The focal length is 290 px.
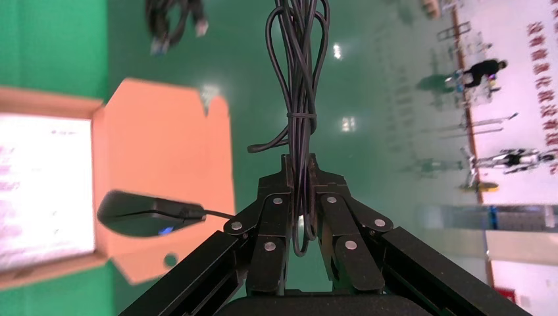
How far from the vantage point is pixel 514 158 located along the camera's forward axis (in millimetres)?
3578

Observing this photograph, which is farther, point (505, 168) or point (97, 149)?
point (505, 168)

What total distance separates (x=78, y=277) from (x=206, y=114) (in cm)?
33.3

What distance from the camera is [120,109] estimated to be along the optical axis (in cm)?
43.8

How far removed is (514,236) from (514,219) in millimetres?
210

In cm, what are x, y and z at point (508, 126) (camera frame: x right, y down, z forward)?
(289.6, -44.6, 360.8)

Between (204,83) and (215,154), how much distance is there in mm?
172

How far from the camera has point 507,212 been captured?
11.645 feet

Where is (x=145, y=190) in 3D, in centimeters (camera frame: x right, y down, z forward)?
(-21.7, 4.7, 45.6)

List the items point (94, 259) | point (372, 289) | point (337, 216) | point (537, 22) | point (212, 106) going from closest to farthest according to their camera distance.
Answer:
point (372, 289) → point (337, 216) → point (94, 259) → point (212, 106) → point (537, 22)

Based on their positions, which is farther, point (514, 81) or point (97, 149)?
point (514, 81)

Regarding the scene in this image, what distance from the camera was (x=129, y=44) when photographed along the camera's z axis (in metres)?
0.510

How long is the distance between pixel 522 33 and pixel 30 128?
486.5 cm

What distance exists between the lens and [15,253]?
1.226 ft

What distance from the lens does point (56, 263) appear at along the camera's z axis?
396 mm

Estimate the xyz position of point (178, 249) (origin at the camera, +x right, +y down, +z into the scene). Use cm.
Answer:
(-17.5, 15.1, 49.1)

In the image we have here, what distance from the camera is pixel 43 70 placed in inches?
16.41

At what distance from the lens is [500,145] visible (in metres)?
3.672

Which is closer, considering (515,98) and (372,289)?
(372,289)

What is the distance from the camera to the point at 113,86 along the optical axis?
487 millimetres

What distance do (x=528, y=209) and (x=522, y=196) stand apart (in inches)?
6.75

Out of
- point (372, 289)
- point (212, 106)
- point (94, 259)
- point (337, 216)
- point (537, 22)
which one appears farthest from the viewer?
point (537, 22)
